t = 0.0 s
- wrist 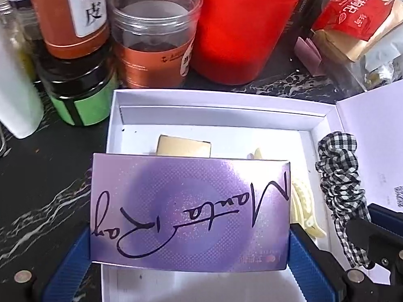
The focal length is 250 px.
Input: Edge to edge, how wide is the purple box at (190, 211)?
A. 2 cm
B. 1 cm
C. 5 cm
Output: C.
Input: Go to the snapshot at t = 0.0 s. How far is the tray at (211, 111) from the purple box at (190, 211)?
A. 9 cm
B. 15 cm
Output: B.
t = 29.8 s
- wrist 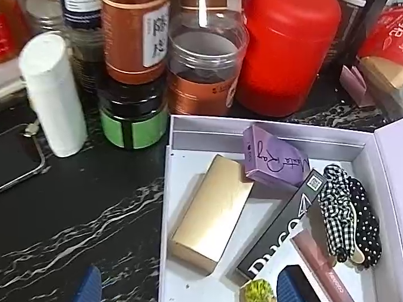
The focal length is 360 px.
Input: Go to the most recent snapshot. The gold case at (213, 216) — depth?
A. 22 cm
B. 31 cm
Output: B.
